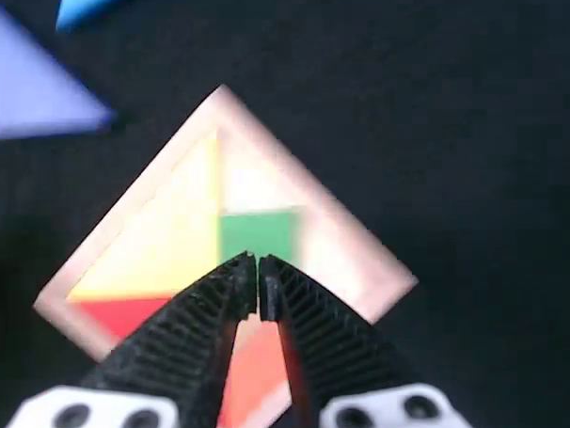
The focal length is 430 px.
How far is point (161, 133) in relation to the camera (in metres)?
0.182

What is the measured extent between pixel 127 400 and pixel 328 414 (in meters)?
0.036

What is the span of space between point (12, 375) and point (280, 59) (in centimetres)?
19.2

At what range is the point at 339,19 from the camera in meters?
0.174

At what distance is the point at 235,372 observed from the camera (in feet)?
0.644

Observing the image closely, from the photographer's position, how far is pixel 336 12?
0.174 meters

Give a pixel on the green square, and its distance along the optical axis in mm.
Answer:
[258, 231], 190 mm

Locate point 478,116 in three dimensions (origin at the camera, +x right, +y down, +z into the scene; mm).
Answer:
(82, -42, 182)

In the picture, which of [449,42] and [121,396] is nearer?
[121,396]

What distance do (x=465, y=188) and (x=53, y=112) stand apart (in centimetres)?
17.5

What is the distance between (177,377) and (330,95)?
0.132 m

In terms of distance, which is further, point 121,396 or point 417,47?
point 417,47

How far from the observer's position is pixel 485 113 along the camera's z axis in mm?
182

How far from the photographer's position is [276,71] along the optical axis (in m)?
0.177

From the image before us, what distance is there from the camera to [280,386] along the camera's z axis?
0.652 feet

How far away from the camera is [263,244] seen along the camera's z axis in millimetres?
191

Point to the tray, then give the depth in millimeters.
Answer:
[372, 258], 193 millimeters

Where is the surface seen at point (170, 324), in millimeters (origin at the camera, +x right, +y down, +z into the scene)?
(-26, 25, 99)

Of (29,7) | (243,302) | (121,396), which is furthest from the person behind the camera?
(29,7)
